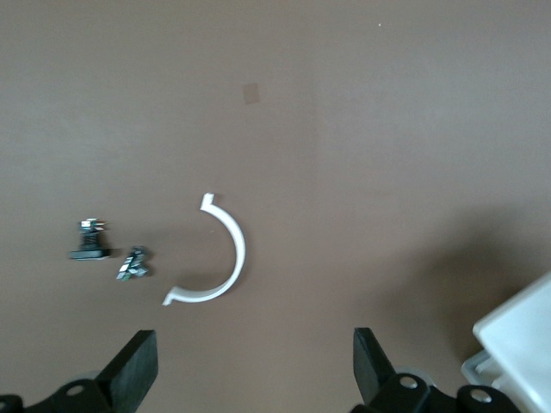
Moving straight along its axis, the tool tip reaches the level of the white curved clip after 14 inches.
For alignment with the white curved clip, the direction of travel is left.
